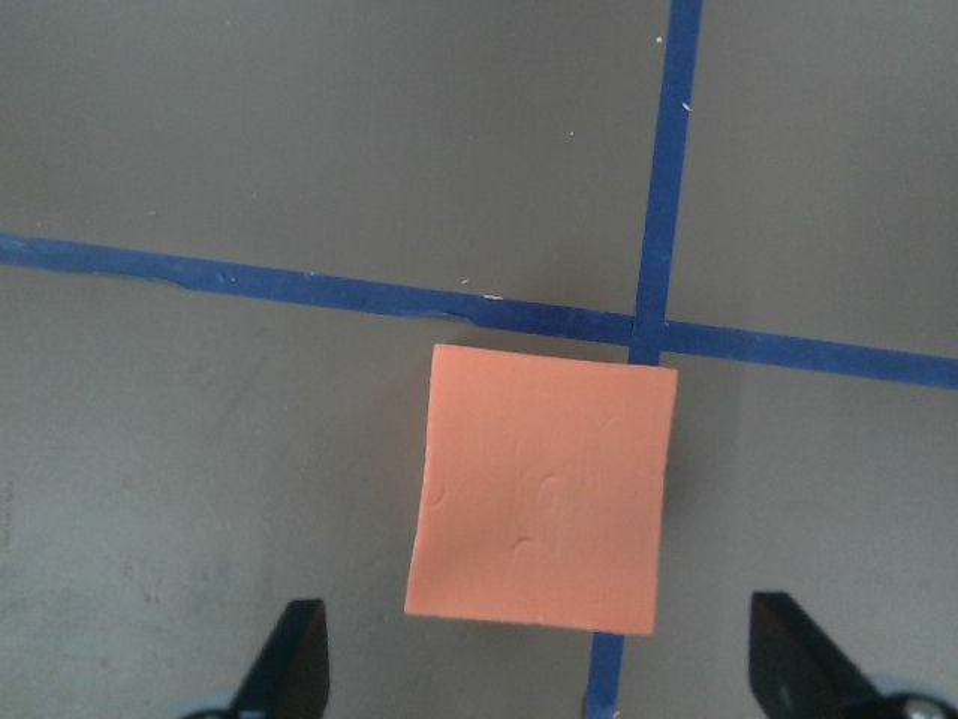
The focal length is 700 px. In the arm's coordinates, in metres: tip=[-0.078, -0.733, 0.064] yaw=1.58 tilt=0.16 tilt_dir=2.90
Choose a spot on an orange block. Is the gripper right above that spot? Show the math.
Orange block: at (542, 487)
Spot straight below the gripper: (533, 612)
Error right in the image ≈ 0.002 m
Error up in the image ≈ 0.029 m
Image right, in the arm's axes = (cos(yaw), sin(yaw)) = (cos(1.58), sin(1.58)) = (-0.009, 1.000)
Image up, in the arm's axes = (-sin(yaw), cos(yaw)) = (-1.000, -0.009)
Move = error right × image right + error up × image up = 0.002 × (-0.009, 1.000) + 0.029 × (-1.000, -0.009) = (-0.029, 0.002) m
Goal = tip + move = (-0.078, -0.733) + (-0.029, 0.002) = (-0.107, -0.731) m
Distance to move = √((-0.029)² + 0.002²) = 0.029 m
Lined up (within 0.02 m)? 0.029 ≥ 0.02, so no
